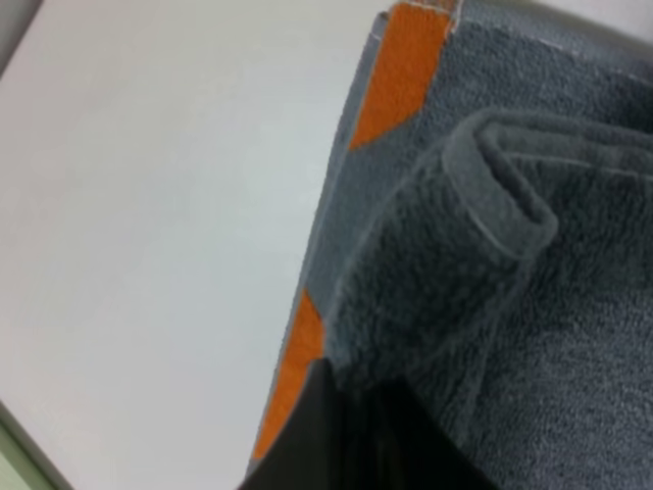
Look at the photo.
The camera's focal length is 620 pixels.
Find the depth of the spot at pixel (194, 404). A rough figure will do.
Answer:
0.28 metres, roughly.
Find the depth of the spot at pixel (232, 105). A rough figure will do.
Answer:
0.22 metres, roughly.
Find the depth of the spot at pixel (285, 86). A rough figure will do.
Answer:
0.21 metres, roughly.
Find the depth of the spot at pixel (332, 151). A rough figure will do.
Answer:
0.21 metres, roughly.
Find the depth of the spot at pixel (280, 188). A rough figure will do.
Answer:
0.22 metres, roughly.
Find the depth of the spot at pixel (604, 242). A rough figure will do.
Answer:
0.18 metres, roughly.
